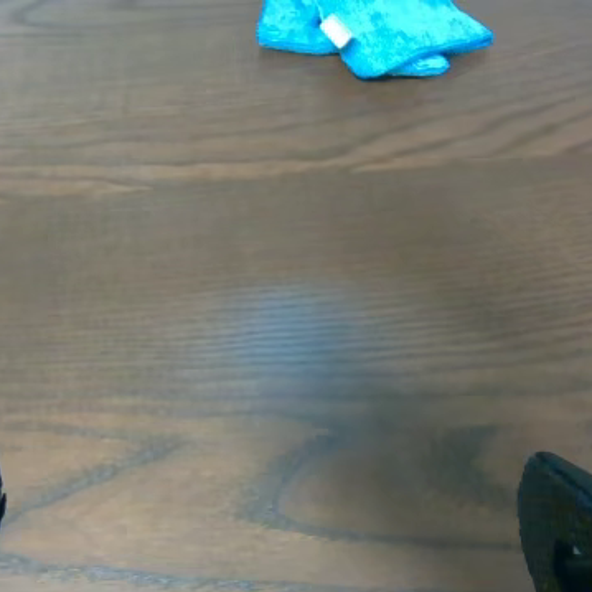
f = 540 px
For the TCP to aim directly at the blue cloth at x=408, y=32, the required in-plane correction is 11.0 cm right and 8.4 cm up.
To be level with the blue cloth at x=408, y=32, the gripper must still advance 36.2 cm.
